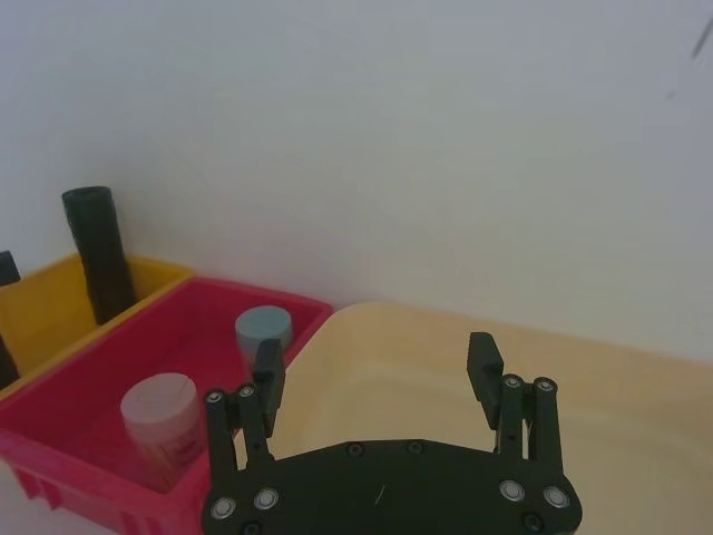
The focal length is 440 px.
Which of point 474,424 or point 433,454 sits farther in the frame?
point 474,424

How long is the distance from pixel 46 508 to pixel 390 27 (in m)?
0.44

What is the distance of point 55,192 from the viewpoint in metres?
0.56

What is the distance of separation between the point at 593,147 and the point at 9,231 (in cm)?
74.5

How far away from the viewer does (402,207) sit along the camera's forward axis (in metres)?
0.40

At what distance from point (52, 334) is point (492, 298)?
0.49m

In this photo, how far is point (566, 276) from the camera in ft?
1.19

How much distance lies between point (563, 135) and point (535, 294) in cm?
13.5

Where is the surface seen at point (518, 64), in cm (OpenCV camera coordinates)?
(11.5, -14.6, 31.2)

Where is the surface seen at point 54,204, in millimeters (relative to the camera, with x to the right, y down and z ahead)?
(-397, -82, 565)

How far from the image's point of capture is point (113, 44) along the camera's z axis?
1.408ft

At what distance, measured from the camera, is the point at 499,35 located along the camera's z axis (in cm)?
30.9

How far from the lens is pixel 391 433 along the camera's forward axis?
15.22 inches

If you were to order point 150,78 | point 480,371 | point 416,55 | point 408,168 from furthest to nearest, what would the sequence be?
point 150,78 → point 408,168 → point 416,55 → point 480,371

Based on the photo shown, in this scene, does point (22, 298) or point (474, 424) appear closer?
point (474, 424)

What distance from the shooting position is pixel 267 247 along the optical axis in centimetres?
47.1

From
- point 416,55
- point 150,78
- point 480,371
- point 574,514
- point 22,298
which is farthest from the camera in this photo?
point 22,298

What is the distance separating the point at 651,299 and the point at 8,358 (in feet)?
1.81

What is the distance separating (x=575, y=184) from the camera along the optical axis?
33.0cm

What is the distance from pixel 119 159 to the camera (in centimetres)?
49.3

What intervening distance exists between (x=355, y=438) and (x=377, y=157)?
0.25 meters

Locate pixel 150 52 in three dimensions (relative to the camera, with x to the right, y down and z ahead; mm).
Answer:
(-200, -207, 419)

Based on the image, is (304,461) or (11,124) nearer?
(304,461)
